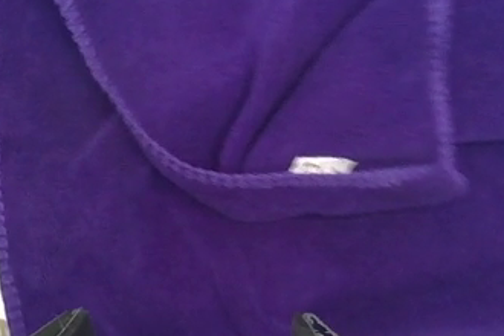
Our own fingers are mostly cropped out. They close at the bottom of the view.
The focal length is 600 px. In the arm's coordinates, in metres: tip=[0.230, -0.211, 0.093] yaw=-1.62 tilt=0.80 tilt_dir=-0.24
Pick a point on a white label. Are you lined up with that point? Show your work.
White label: pixel (306, 165)
Going straight down, the gripper lands at: (156, 280)
Error right in the image ≈ 0.054 m
Error up in the image ≈ 0.044 m
Image right, in the arm's axes = (cos(yaw), sin(yaw)) = (cos(-1.62), sin(-1.62)) = (-0.049, -0.999)
Image up, in the arm's axes = (-sin(yaw), cos(yaw)) = (0.999, -0.049)
Move = error right × image right + error up × image up = 0.054 × (-0.049, -0.999) + 0.044 × (0.999, -0.049) = (0.041, -0.056) m
Target = tip + move = (0.230, -0.211) + (0.041, -0.056) = (0.271, -0.267) m
Length of the move = √(0.041² + (-0.056)²) = 0.069 m
Lined up (within 0.02 m)? 0.069 ≥ 0.02, so no
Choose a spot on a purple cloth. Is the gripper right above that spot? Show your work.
Purple cloth: pixel (468, 28)
Going straight down, the gripper lands at: (156, 280)
Error right in the image ≈ 0.122 m
Error up in the image ≈ 0.100 m
Image right, in the arm's axes = (cos(yaw), sin(yaw)) = (cos(-1.62), sin(-1.62)) = (-0.049, -0.999)
Image up, in the arm's axes = (-sin(yaw), cos(yaw)) = (0.999, -0.049)
Move = error right × image right + error up × image up = 0.122 × (-0.049, -0.999) + 0.100 × (0.999, -0.049) = (0.094, -0.127) m
Target = tip + move = (0.230, -0.211) + (0.094, -0.127) = (0.324, -0.338) m
Length of the move = √(0.094² + (-0.127)²) = 0.158 m
Lined up (within 0.02 m)? 0.158 ≥ 0.02, so no
